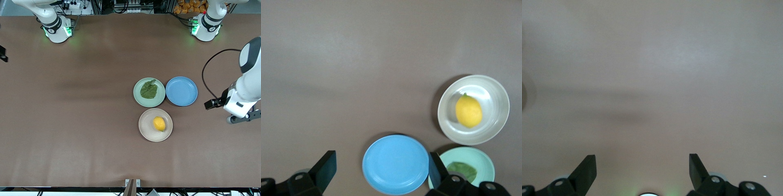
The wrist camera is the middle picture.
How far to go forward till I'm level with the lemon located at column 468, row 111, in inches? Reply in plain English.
In the pointing direction, the distance still to close between the jaws and the lemon located at column 468, row 111 is 9.2 inches.
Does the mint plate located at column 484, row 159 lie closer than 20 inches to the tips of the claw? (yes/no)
Yes.
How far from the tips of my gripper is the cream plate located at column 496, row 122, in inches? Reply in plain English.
The cream plate located at column 496, row 122 is located 16.3 inches from the end effector's fingertips.
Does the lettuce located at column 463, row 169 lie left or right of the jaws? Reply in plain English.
The side of the gripper that the lettuce located at column 463, row 169 is on is the right.
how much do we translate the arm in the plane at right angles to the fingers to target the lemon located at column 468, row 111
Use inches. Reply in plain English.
To aim the arm at the lemon located at column 468, row 111, jog it 7.9 inches right and 0.5 inches up.
